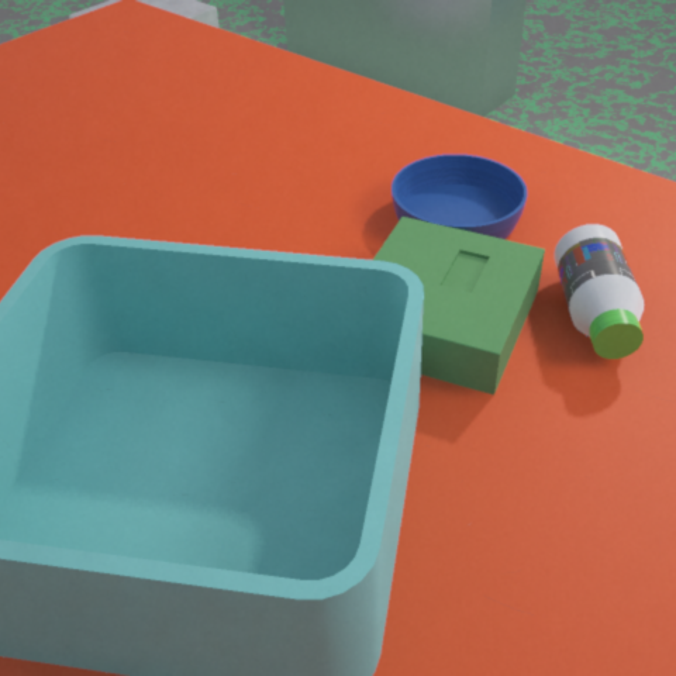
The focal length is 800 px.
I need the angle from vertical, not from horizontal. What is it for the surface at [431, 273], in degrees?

90

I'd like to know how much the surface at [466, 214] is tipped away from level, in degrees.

0

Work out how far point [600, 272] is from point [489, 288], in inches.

2.7

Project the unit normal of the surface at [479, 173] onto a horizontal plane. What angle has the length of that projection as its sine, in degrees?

77

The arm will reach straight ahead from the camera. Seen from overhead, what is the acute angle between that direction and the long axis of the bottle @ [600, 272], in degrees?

3

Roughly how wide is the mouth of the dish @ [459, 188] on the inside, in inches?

3.8

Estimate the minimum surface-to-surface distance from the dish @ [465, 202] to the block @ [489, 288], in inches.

0.5

